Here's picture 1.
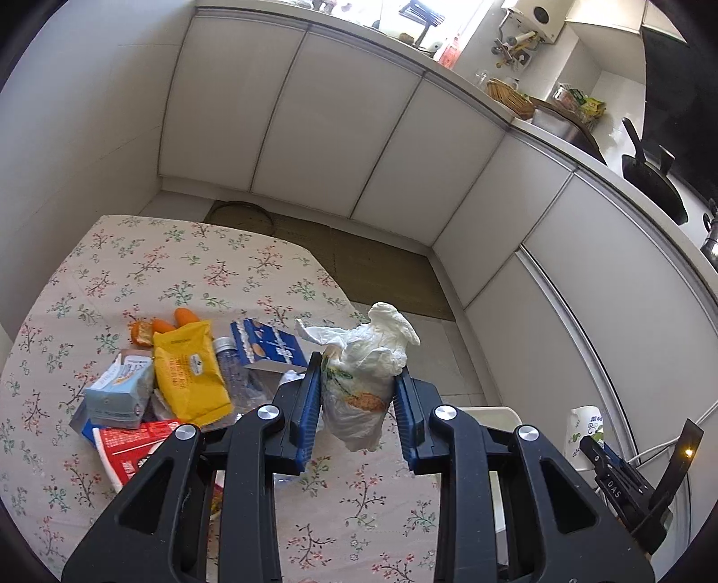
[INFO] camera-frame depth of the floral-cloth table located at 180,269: 35.3 cm
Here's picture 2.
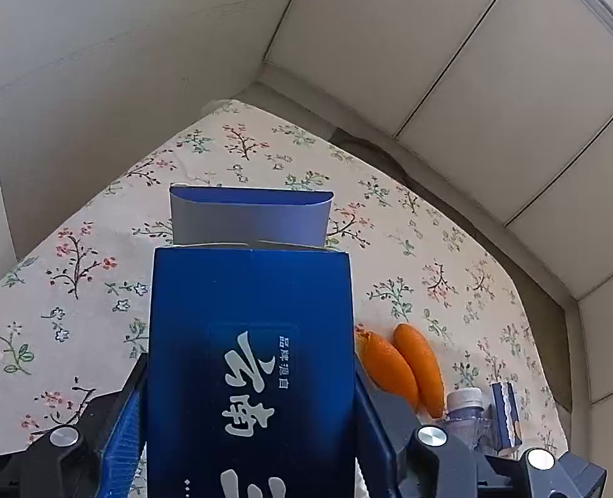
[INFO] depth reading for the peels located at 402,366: 29.1 cm
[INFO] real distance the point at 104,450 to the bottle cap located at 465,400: 29.0 cm
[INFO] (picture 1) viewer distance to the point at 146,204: 77.4 cm
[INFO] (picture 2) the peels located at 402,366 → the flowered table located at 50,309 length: 26.1 cm
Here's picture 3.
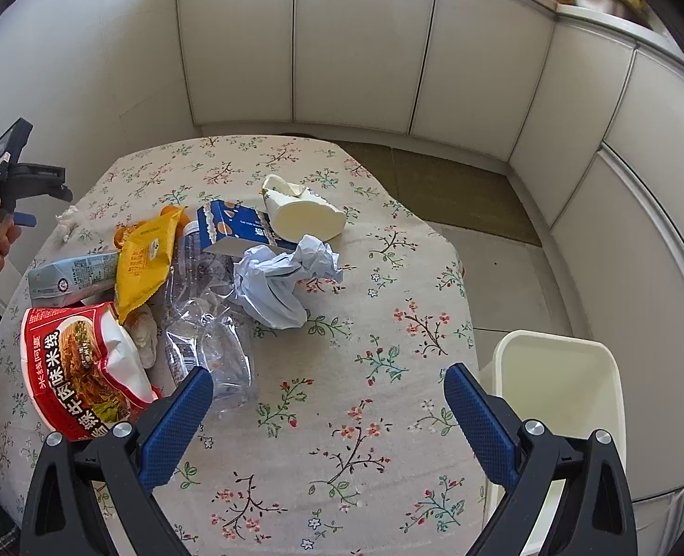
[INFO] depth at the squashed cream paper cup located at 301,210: 24.6 cm
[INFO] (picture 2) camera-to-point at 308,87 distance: 97.8 cm
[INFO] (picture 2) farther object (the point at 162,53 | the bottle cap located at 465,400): the point at 162,53
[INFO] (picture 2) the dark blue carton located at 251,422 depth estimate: 9.2 cm
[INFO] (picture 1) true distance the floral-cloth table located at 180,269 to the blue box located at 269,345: 19.9 cm
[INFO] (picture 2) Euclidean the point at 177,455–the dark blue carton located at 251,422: 2.1 cm
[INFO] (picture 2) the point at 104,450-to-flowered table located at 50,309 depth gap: 14.3 cm
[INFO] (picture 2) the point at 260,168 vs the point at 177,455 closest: the point at 177,455
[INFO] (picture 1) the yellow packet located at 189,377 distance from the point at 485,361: 82.4 cm
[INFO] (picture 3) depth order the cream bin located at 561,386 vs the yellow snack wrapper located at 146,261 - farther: the cream bin
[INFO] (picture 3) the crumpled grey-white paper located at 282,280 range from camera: 19.4 cm
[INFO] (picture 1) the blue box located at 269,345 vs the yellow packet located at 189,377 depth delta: 6.5 cm
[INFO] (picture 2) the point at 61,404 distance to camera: 18.2 cm
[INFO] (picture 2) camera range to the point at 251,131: 41.4 cm
